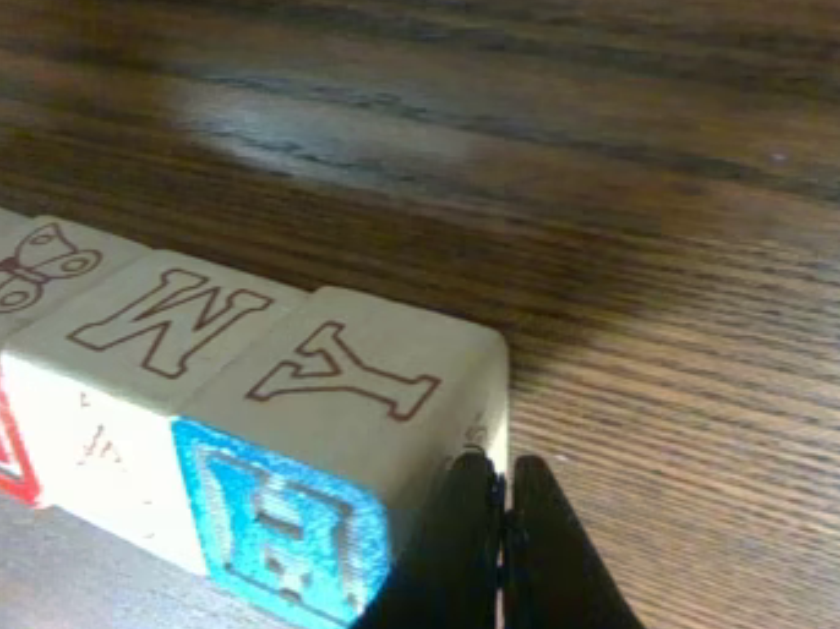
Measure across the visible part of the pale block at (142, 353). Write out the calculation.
Real size ≈ 3.9 cm
Endpoints: (83, 517), (179, 255)
Apparent size = sqrt((179 - 83)^2 + (517 - 255)^2) = 279 px
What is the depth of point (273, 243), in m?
0.117
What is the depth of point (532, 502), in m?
0.078
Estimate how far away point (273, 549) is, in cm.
9.3
